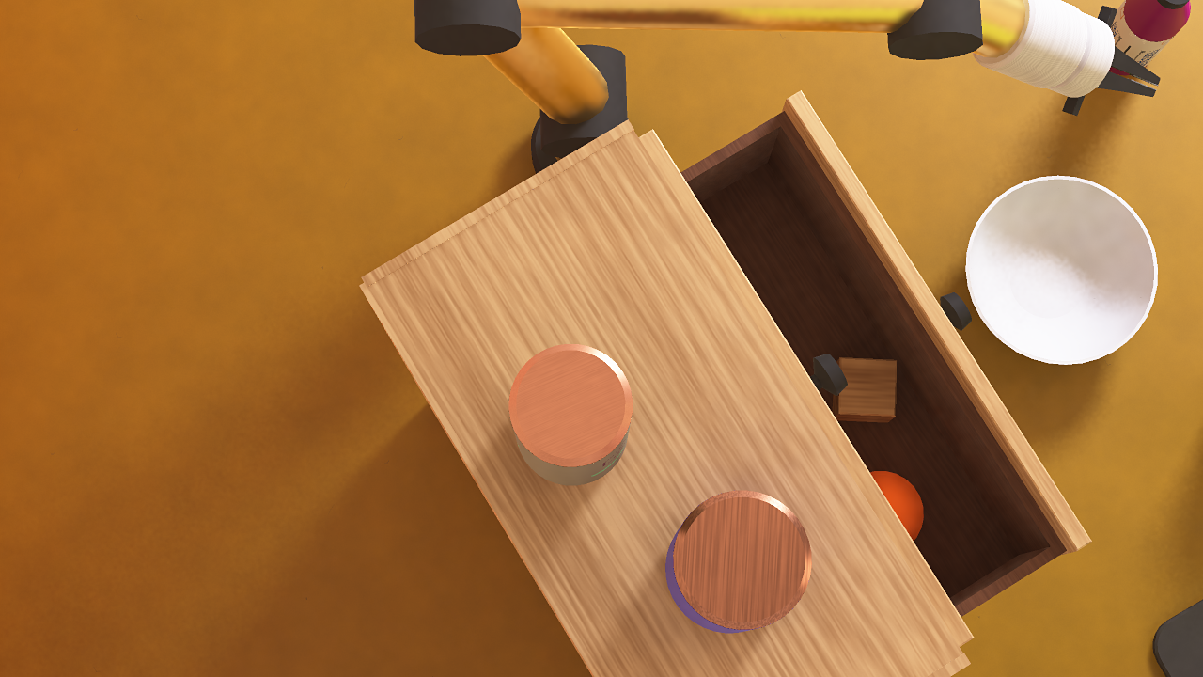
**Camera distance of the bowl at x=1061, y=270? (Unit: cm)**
179

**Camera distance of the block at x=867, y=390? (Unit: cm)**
145

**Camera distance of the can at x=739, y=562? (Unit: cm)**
109

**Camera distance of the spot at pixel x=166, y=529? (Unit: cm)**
176

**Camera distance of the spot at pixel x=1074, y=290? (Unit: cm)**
179

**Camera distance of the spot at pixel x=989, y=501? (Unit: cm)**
146

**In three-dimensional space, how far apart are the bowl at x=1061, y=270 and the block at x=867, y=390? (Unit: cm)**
42

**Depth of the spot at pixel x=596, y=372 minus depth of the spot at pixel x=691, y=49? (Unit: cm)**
-74

